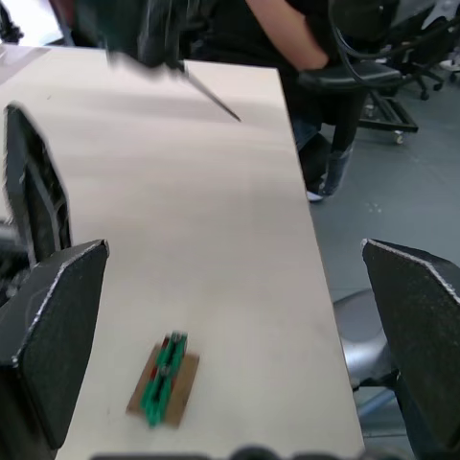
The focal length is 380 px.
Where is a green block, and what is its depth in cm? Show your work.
Pixel: (165, 377)
Opposite edges: (147, 424), (176, 332)
Apparent size = √((176 - 147)² + (424 - 332)²) = 96 px
Actual size ≈ 4.9 cm
Distance from the camera = focal length · actual size / apparent size = 380 · 4.9 / 96 = 19.4 cm
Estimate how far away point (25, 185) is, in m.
0.137
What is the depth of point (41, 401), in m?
0.062
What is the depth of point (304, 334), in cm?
23.4
